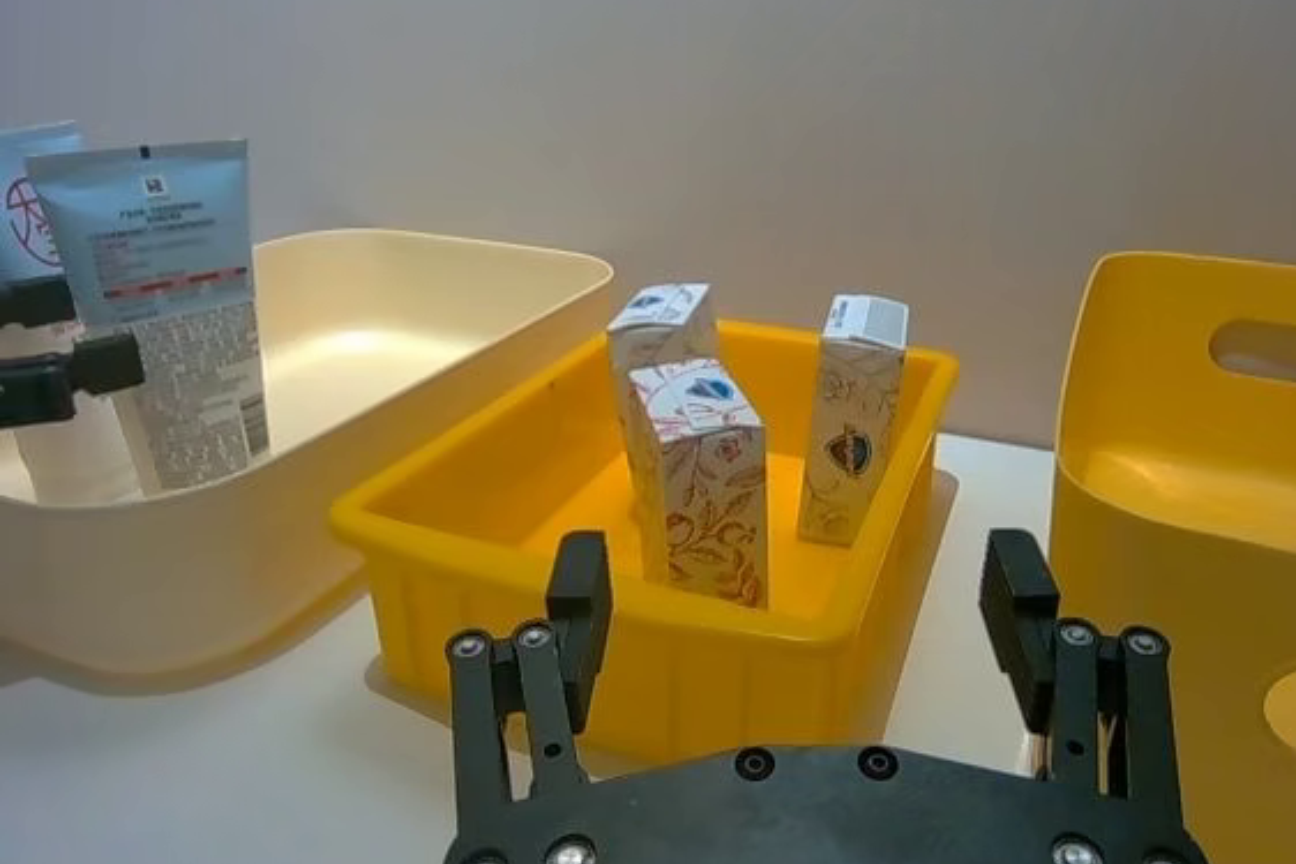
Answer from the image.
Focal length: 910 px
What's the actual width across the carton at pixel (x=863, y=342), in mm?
34 mm
